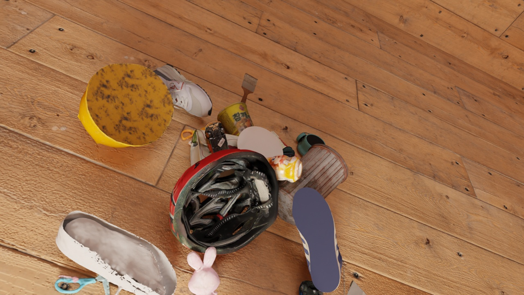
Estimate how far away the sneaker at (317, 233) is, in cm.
89.2
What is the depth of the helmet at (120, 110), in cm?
92.8
